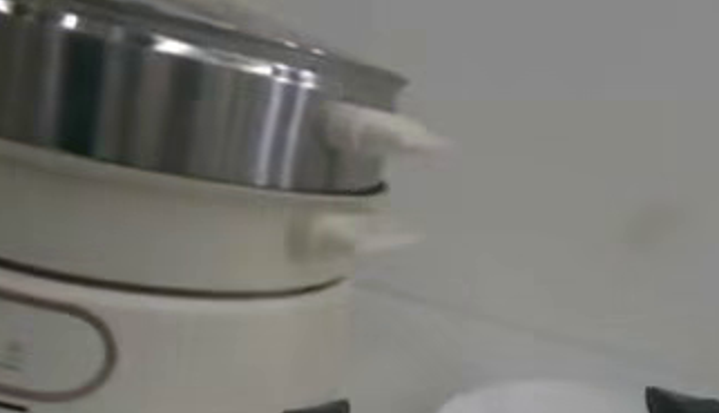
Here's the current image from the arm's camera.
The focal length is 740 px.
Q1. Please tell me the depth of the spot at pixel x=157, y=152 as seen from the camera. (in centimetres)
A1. 36.3 centimetres

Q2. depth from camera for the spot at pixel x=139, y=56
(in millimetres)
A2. 352 millimetres

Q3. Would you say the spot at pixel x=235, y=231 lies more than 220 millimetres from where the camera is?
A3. yes

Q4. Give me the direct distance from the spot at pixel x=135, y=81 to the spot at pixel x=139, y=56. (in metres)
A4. 0.011 metres

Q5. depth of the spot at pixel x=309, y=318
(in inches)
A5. 17.2 inches

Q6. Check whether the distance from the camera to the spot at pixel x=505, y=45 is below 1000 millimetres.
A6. yes

